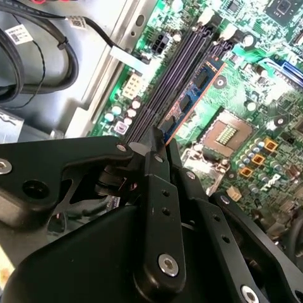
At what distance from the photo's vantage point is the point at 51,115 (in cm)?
24.7

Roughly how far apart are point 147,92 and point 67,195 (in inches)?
5.82

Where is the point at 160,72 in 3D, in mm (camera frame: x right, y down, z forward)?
(7, -68, 215)

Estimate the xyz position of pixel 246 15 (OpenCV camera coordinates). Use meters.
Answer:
(0.075, -0.108, 0.196)

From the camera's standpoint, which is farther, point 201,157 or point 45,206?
point 201,157

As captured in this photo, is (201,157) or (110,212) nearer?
(110,212)

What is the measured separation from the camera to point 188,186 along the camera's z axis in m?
0.114

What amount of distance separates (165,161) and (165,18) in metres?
0.131

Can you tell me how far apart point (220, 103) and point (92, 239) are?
19.6 cm

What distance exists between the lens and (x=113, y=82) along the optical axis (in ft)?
0.749

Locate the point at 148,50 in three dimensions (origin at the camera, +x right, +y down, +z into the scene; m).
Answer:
(-0.003, -0.084, 0.206)

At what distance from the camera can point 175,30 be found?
0.200 meters

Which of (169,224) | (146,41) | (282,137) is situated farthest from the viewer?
(282,137)

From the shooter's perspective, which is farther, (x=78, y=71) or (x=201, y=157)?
(x=201, y=157)

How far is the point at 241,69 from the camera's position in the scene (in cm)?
21.8

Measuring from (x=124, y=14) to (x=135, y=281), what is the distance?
0.206 m

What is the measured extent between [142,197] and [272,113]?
200mm

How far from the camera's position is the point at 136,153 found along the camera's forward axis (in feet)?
0.405

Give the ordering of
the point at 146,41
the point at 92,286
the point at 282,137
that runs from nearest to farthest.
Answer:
the point at 92,286
the point at 146,41
the point at 282,137

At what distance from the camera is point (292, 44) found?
208 millimetres

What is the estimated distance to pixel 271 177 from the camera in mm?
279

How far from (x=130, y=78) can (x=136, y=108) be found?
2.7 cm

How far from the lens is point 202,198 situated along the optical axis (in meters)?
0.110
